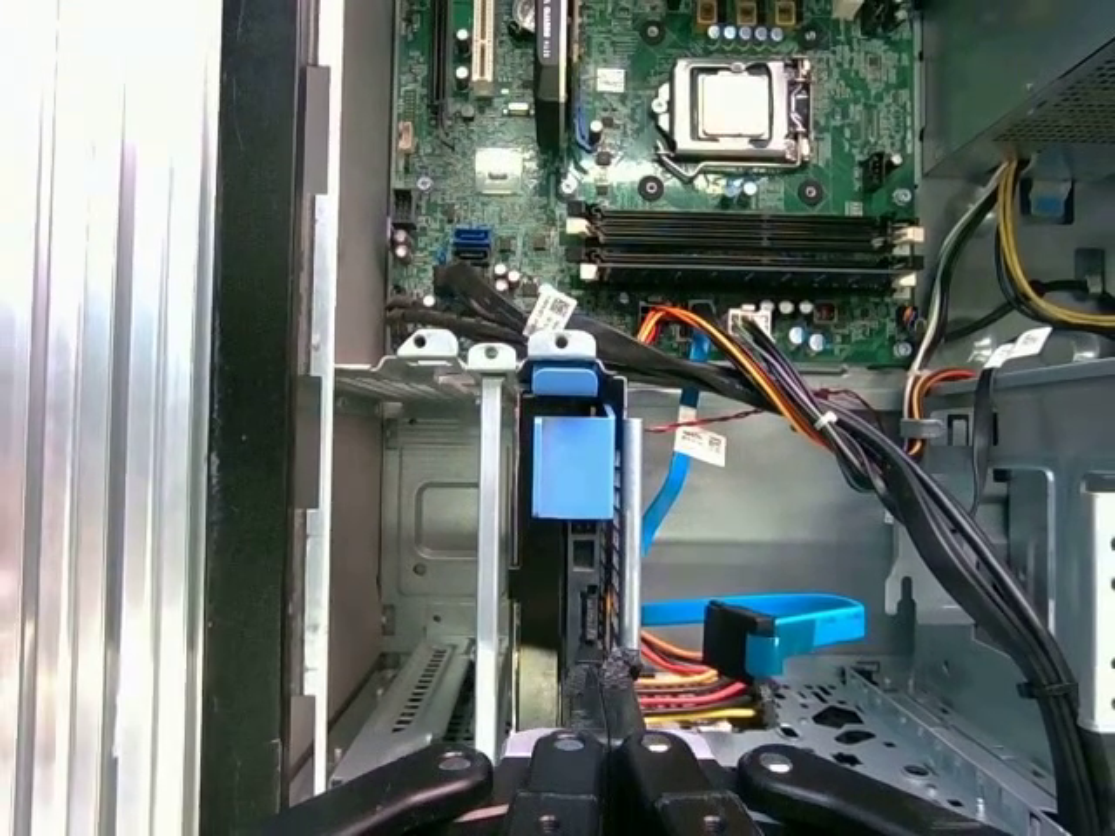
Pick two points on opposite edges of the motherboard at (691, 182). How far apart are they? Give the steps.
Real size ~ 24.3 cm
Edge pixels: (392, 182), (915, 182)
Size in the image = 915 - 392 = 523 px
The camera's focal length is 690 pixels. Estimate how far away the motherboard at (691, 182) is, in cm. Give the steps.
Distance = focal length * real size / size in the image = 690 * 24.3 / 523 = 32.1 cm
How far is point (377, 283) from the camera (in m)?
0.296
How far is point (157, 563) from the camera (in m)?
0.332
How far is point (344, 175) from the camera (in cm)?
24.9
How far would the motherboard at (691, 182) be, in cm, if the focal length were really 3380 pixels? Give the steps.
Distance = focal length * real size / size in the image = 3380 * 24.3 / 523 = 157.0 cm
